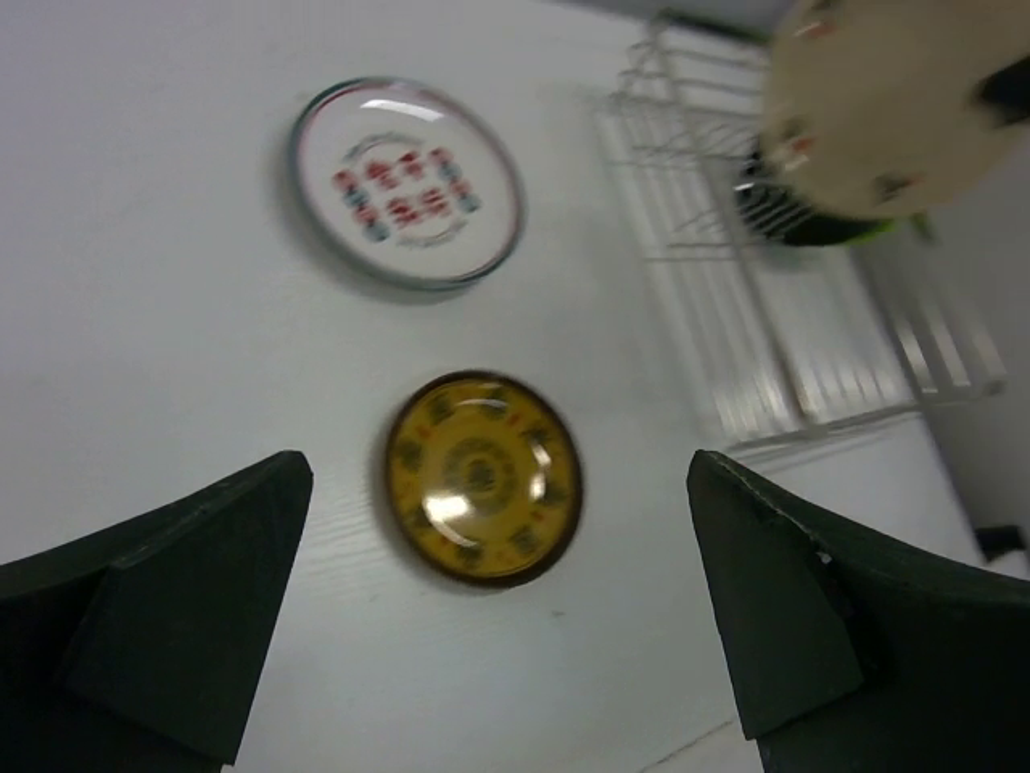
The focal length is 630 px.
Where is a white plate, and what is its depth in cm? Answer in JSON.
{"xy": [406, 181], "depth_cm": 46.0}
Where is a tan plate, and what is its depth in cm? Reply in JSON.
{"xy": [877, 132], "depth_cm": 37.7}
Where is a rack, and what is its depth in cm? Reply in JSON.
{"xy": [813, 342], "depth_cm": 65.4}
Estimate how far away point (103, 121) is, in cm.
38.8
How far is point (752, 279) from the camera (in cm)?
63.9
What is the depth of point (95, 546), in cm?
8.8
